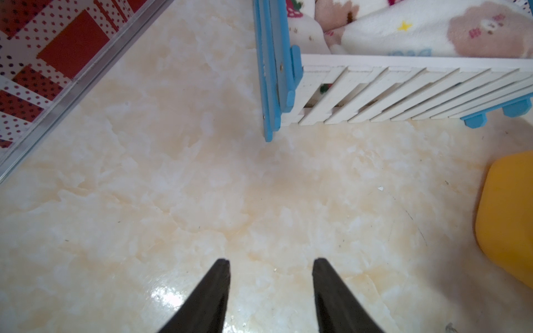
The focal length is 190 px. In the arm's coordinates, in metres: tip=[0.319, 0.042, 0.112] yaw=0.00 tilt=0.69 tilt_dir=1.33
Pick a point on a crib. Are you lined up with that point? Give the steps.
Crib: pixel (380, 88)
Where the gripper would land if lowered vertically: (250, 236)
Offset right in the image ≈ 0.098 m
Offset up in the image ≈ 0.118 m
Image right, in the arm's axes = (cos(yaw), sin(yaw)) = (cos(0.00), sin(0.00)) = (1.000, 0.000)
Image up, in the arm's axes = (-sin(yaw), cos(yaw)) = (0.000, 1.000)
Move = offset right · image right + offset up · image up = 0.098 · (1.000, 0.000) + 0.118 · (0.000, 1.000) = (0.098, 0.118) m
New position = tip + move = (0.319, 0.042) + (0.098, 0.118) = (0.417, 0.160) m
Length of the move = √(0.098² + 0.118²) = 0.153 m
Lined up (within 0.02 m)? 0.153 ≥ 0.02, so no
